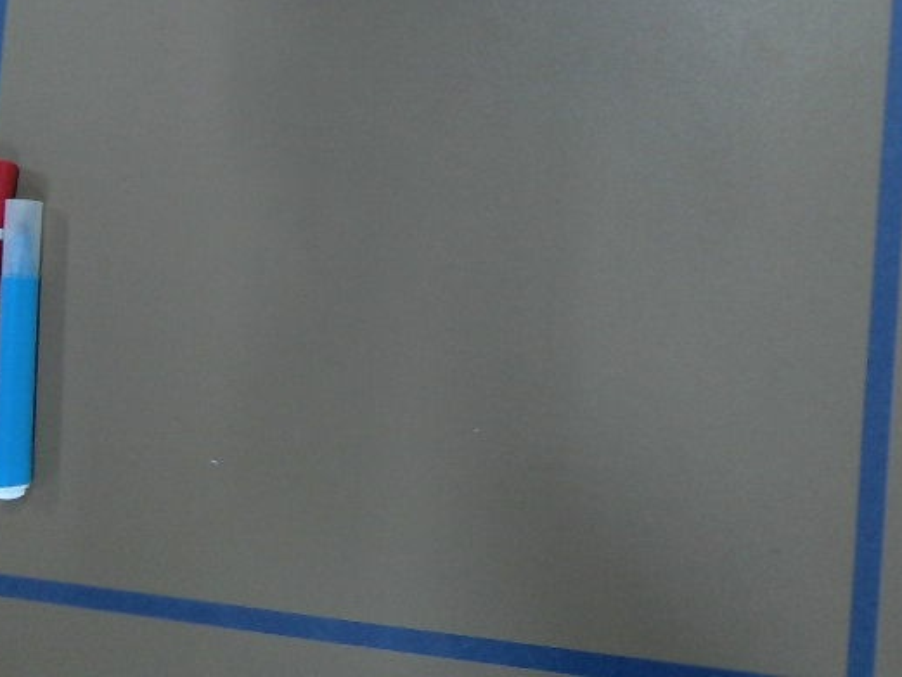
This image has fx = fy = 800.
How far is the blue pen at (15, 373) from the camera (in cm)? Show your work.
Physical size ≈ 13.3 cm
Edges: (11, 499), (22, 200)
Size in the image = √((22 − 11)² + (499 − 200)²) = 299 px
Distance = focal length × physical size / size in the image = 800 × 13.3 / 299 = 35.6 cm
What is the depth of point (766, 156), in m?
0.322
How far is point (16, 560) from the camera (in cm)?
36.0
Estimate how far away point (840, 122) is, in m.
0.318
